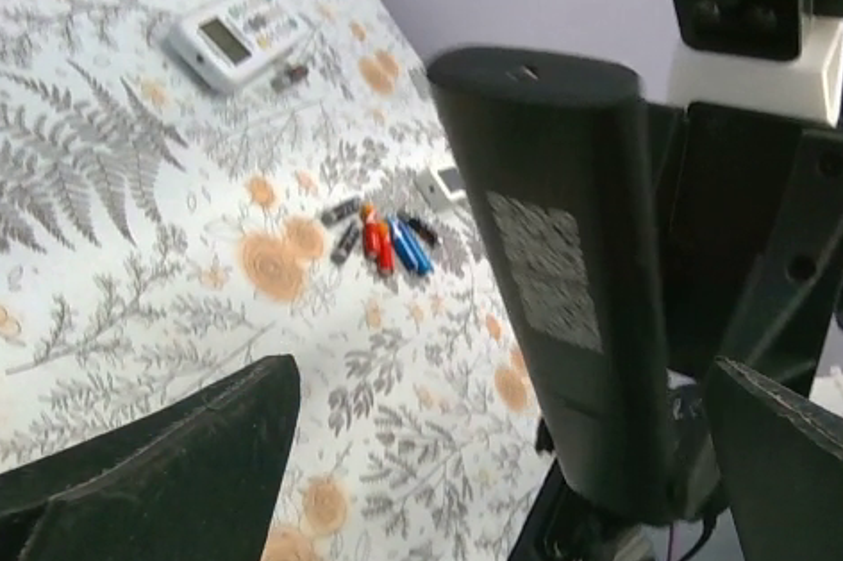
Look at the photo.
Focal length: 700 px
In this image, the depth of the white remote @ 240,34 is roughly 457 mm.
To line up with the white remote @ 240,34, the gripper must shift left.
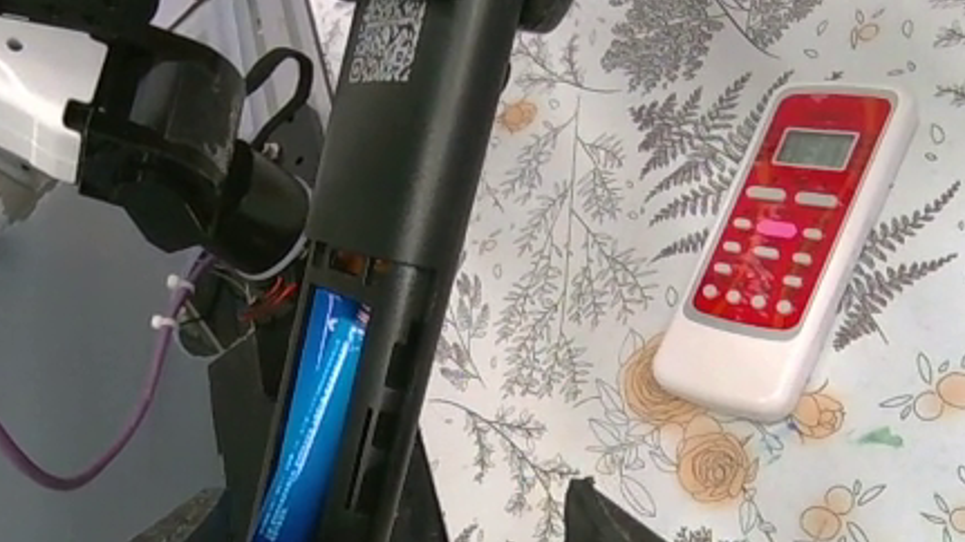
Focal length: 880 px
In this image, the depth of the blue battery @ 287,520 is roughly 142 mm.
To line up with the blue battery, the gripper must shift left.
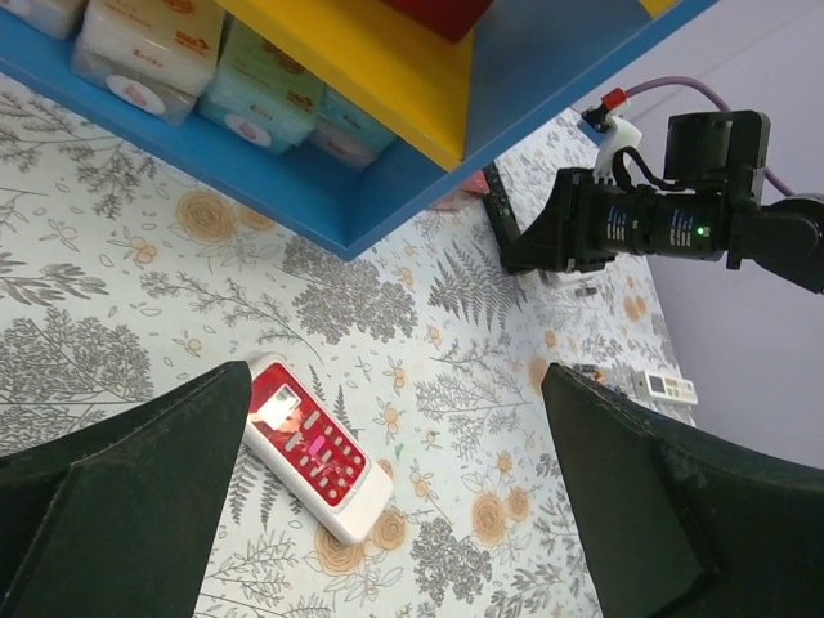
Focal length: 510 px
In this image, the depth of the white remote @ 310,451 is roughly 319 mm.
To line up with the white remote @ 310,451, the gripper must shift left.
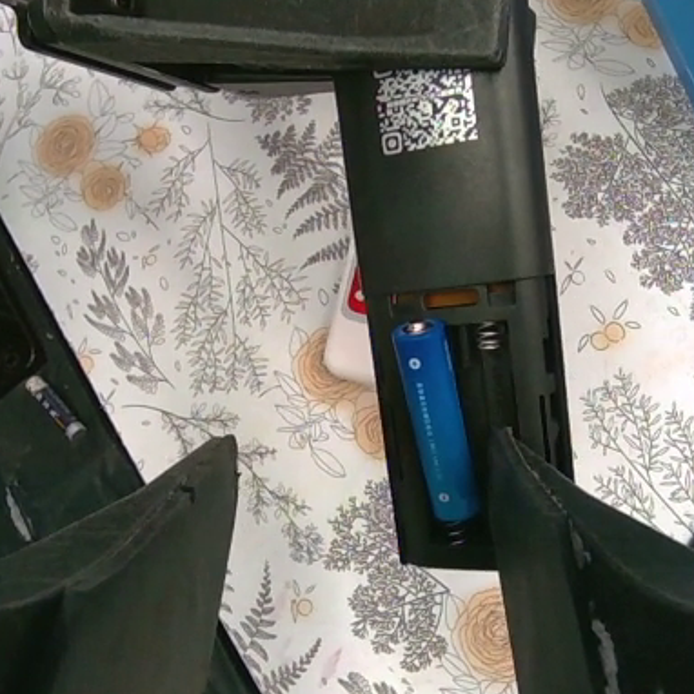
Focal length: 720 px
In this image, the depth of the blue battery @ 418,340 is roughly 137 mm.
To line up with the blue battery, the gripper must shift right.
